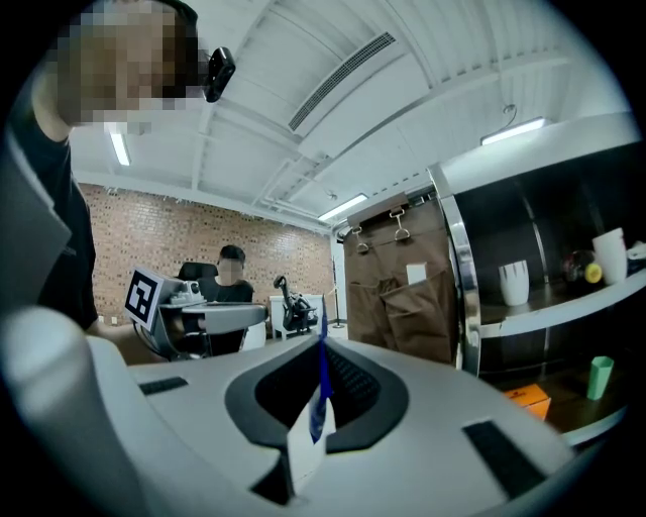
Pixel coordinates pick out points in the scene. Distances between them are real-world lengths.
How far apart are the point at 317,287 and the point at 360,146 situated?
9.908ft

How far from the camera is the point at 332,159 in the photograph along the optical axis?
2.13 metres

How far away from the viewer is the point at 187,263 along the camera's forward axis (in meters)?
1.12

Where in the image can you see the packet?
(313, 426)

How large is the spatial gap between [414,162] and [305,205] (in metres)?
2.45

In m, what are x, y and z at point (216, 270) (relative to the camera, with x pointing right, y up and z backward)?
(-0.986, -0.122, -1.266)

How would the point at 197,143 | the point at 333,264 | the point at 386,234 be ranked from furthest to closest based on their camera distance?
the point at 333,264 → the point at 197,143 → the point at 386,234

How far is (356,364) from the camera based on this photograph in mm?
68

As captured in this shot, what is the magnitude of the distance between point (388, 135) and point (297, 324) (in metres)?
3.17

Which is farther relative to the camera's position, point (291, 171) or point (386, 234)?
point (291, 171)

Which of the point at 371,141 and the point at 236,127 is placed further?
the point at 371,141

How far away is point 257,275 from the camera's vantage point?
2807mm

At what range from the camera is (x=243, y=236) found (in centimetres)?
276.9

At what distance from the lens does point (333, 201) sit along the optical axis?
3.37 metres

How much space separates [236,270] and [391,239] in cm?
100.1

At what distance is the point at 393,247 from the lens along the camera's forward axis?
31.7cm

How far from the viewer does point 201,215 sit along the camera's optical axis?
229.0cm

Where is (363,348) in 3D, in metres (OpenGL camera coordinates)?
(0.027, -0.057, -0.085)
